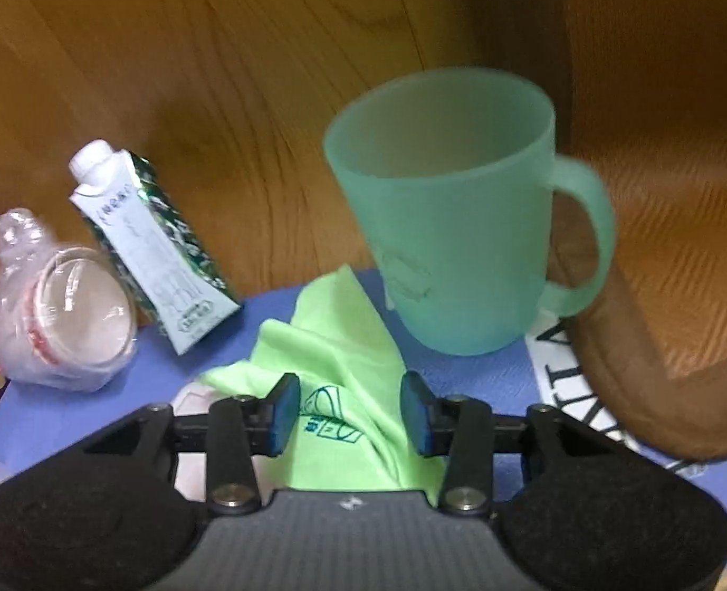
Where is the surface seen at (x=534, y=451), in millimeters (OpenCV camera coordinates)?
(37, 33, 74)

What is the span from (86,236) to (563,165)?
0.959 feet

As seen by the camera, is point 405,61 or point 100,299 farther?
point 100,299

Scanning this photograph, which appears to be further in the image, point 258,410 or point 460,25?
point 460,25

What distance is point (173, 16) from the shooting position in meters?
0.143

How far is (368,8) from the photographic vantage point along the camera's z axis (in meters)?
0.152

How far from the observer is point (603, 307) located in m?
0.154

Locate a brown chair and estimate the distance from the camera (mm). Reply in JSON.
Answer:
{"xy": [677, 294], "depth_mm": 141}

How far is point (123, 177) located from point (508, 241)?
194 millimetres

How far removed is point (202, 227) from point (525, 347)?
8.00 inches

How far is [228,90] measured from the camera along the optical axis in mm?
185

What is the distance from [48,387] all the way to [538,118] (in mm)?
381

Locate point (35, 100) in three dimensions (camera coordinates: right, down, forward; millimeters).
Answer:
(-209, -124, 161)

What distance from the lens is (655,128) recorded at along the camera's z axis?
153mm

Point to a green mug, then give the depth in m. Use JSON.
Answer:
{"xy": [455, 215], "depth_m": 0.116}

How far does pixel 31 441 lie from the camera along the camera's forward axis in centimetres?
22.2

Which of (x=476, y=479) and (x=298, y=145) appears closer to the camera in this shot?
(x=476, y=479)

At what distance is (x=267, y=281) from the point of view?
0.240m

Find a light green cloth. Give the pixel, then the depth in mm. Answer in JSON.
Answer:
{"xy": [339, 357], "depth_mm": 143}

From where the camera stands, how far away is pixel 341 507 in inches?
2.26
